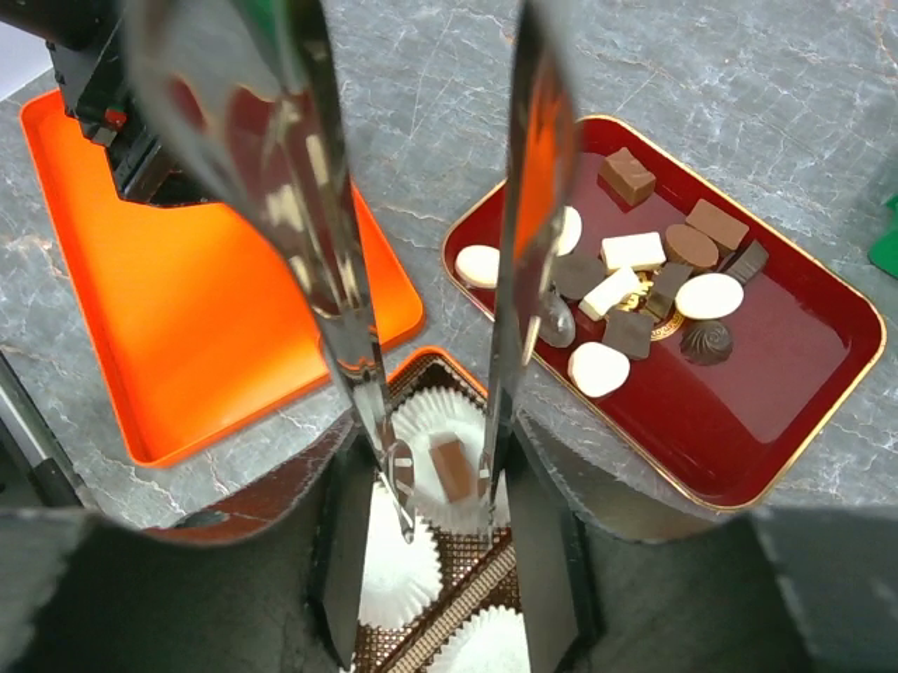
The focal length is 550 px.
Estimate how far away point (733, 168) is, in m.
0.383
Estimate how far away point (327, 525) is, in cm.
8.9
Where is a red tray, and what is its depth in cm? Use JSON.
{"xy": [721, 428], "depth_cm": 32.3}
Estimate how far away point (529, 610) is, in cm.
10.8
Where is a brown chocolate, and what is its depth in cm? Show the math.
Position in the image: (622, 168)
Edges: (607, 156), (647, 196)
Apparent size = sqrt((647 - 607)^2 + (196 - 156)^2) = 57 px
Real size: about 3.8 cm
Distance from the camera = focal length * real size / apparent size = 550 * 3.8 / 57 = 36.7 cm
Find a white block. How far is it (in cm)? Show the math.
Position in the image: (622, 283)
Edges: (586, 312), (634, 274)
Apparent size = sqrt((634 - 586)^2 + (312 - 274)^2) = 61 px
Real size: about 3.9 cm
Distance from the camera = focal length * real size / apparent size = 550 * 3.9 / 61 = 35.2 cm
